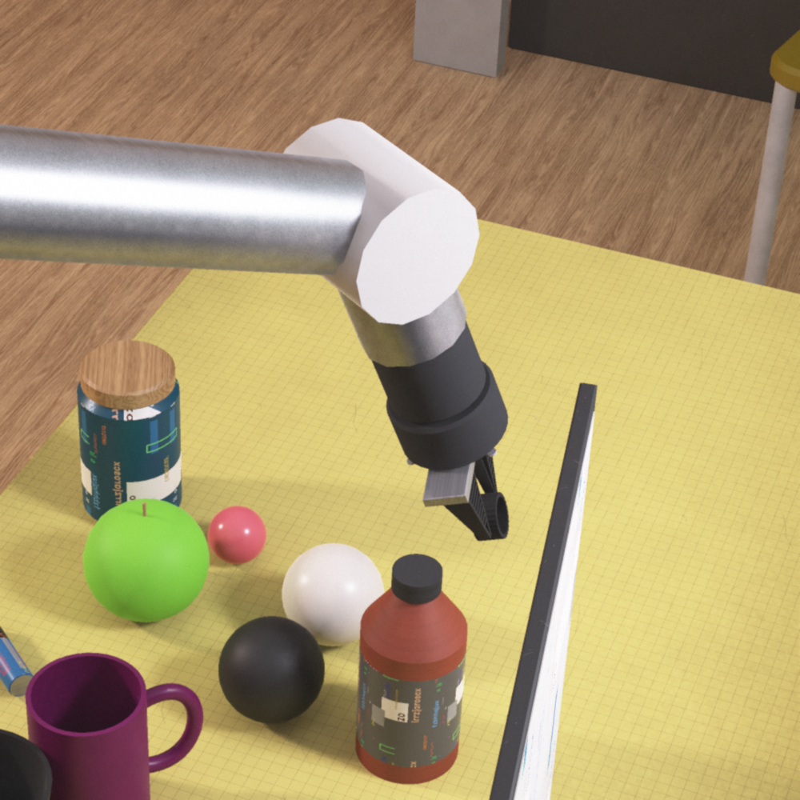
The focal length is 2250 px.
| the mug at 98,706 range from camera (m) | 1.3 |
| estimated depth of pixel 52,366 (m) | 3.0 |
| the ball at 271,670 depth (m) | 1.4 |
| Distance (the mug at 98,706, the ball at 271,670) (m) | 0.1 |
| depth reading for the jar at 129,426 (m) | 1.5 |
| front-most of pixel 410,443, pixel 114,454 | pixel 410,443 |
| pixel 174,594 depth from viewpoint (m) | 1.4 |
